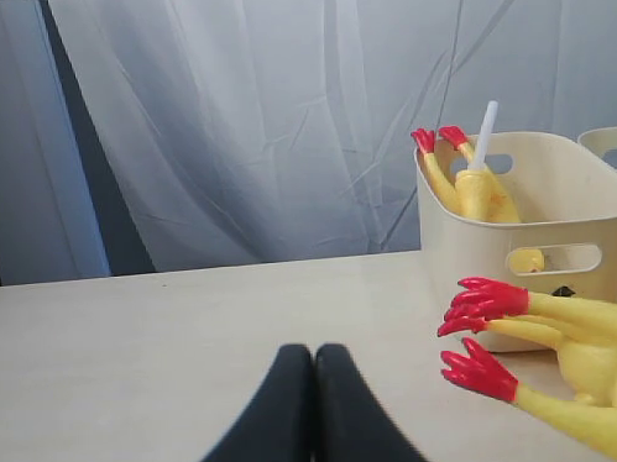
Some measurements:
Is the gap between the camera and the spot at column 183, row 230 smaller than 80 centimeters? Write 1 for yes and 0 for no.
0

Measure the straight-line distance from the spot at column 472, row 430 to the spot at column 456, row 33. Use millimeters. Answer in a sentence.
Between the spot at column 472, row 430 and the spot at column 456, row 33, the distance is 517 millimeters.

